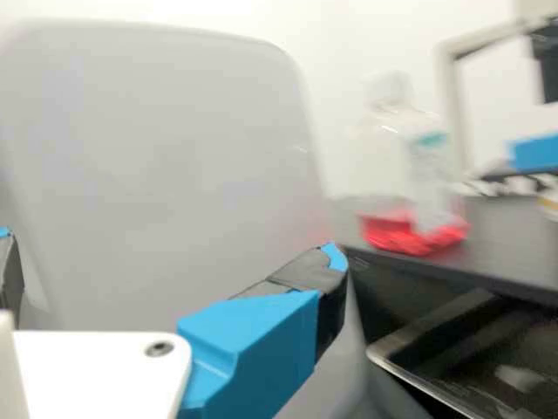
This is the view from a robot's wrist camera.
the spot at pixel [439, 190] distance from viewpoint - 13.6 in
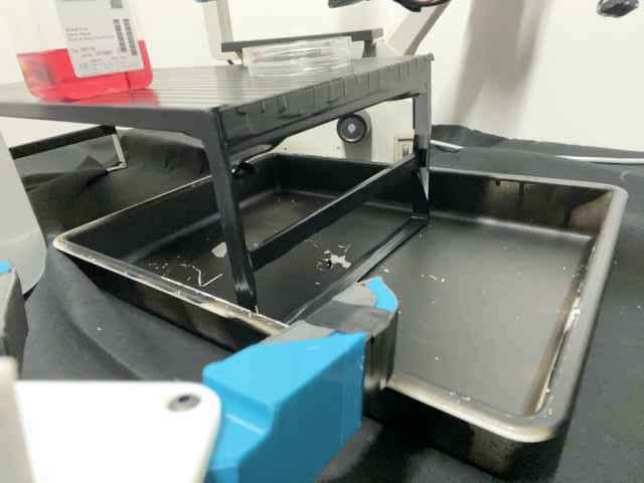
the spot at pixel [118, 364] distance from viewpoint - 10.7 in
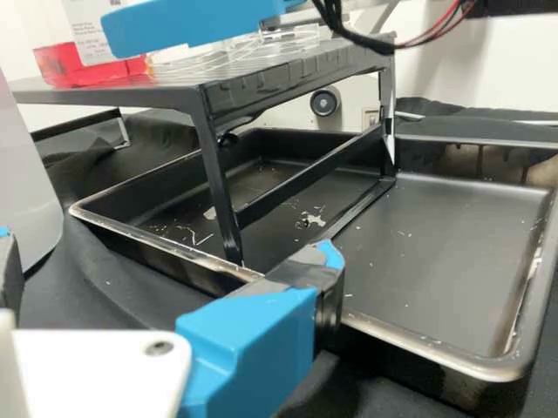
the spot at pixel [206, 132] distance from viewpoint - 8.5 in
